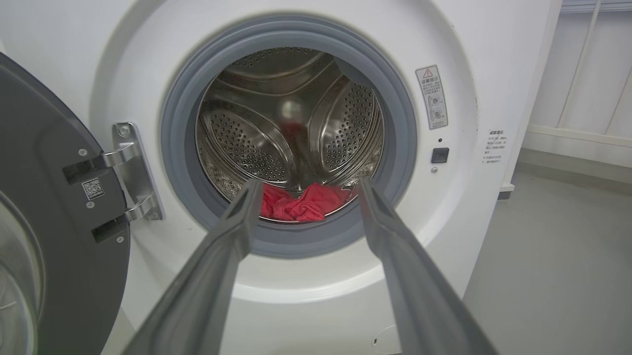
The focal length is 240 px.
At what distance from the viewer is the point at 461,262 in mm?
402

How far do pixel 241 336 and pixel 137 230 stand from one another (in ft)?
0.896

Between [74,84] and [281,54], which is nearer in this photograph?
[74,84]

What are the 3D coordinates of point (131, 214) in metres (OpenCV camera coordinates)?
(-0.229, 0.055, 0.299)

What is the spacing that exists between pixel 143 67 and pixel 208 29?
87 millimetres

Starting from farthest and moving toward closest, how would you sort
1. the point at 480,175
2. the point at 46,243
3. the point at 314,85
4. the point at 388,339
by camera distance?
the point at 314,85 → the point at 388,339 → the point at 480,175 → the point at 46,243

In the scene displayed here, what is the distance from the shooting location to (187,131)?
306 millimetres

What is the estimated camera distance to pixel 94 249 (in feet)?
0.856

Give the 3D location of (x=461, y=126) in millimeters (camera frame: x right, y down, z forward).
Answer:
(198, -59, 319)

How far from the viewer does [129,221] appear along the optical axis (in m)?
0.327

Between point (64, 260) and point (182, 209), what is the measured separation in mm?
135

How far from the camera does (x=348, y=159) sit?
0.768 m

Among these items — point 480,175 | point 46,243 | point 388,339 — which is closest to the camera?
point 46,243

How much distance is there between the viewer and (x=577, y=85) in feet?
4.082

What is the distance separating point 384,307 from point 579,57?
1.740 metres

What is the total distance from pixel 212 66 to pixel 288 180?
0.532 meters

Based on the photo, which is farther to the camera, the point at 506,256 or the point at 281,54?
the point at 506,256

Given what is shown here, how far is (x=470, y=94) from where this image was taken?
0.961ft

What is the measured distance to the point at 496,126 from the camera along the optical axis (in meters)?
0.306

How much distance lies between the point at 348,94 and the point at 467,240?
0.473 m

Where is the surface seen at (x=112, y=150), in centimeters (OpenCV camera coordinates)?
(-25.0, -2.6, 29.4)

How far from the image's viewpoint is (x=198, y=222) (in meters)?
0.357

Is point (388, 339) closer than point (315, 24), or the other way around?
point (315, 24)
